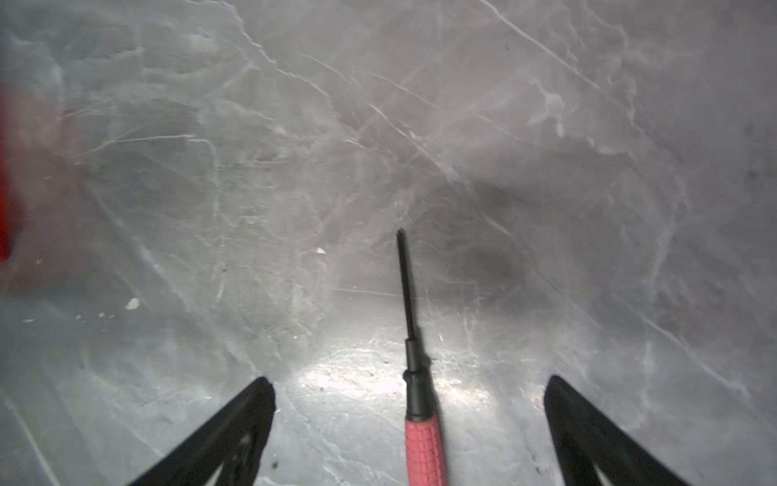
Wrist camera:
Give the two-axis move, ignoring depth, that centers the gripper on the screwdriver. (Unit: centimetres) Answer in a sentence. That's 1.3 centimeters right and 7.5 centimeters down.
